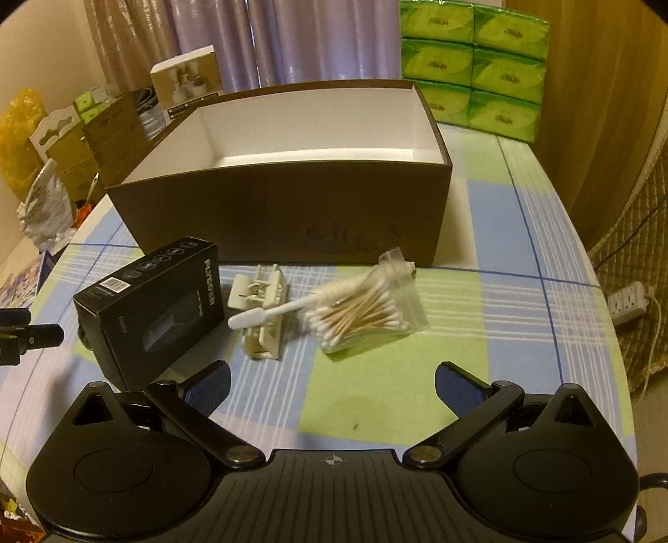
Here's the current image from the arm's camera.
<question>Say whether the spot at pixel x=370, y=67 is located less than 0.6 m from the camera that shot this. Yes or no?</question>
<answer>No.</answer>
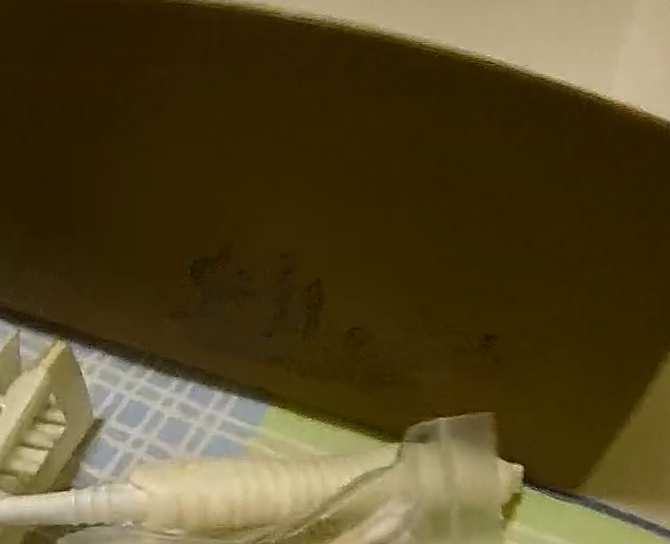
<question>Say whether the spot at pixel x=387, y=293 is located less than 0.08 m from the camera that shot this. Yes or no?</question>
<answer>No.</answer>
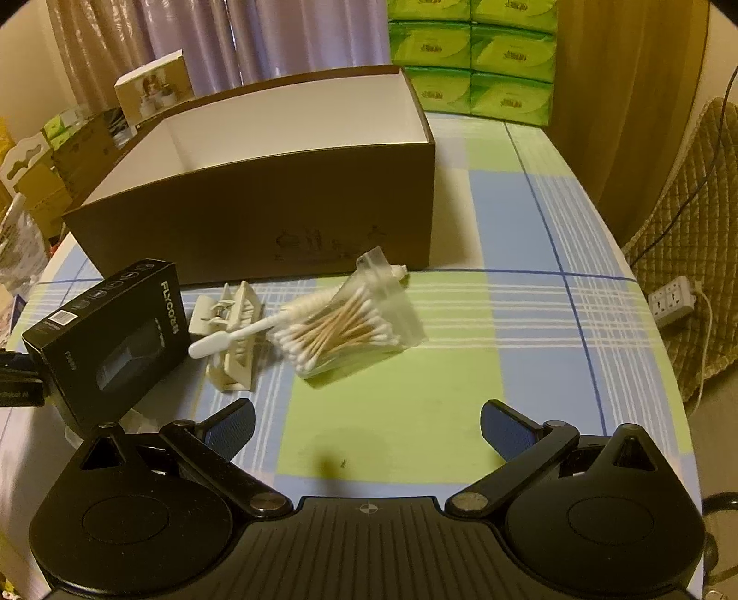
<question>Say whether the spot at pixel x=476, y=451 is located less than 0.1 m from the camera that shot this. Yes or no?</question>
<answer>No.</answer>
